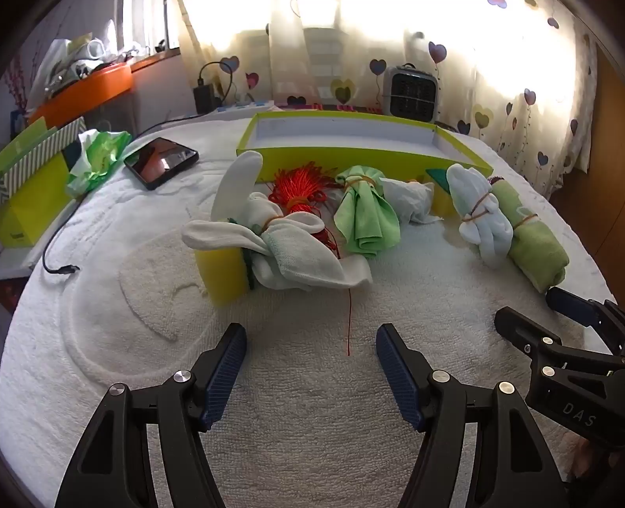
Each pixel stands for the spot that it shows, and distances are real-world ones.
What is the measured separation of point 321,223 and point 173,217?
136 millimetres

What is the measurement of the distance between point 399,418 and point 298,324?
7.0 centimetres

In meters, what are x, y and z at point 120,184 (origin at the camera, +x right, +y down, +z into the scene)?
(-0.260, -0.098, 0.243)

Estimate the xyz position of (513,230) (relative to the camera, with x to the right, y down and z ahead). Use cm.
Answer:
(16.7, -2.2, 14.9)

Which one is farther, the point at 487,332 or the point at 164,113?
the point at 164,113

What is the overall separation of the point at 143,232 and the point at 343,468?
220 millimetres

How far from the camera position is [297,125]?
0.994ft

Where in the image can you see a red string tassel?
[300,190]

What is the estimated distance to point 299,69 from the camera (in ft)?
1.440

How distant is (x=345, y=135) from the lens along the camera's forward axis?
30.9 cm

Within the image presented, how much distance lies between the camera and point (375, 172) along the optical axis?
0.620 feet

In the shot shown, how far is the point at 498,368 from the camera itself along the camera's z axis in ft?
0.324

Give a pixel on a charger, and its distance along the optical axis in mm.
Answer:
(203, 96), 396 mm

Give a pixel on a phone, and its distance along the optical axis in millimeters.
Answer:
(160, 161), 250 millimeters

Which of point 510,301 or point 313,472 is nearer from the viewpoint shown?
point 313,472

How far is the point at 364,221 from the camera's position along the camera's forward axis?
15.2 centimetres

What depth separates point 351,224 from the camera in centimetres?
15.1

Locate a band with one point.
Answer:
[269, 223]

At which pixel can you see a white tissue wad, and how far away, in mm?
(410, 198), 168 mm

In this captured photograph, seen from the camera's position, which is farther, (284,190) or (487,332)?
(284,190)

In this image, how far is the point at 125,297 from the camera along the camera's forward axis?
0.416 feet

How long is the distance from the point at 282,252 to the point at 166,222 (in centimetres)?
13.4

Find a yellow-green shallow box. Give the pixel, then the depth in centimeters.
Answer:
(350, 155), 19.9 centimeters
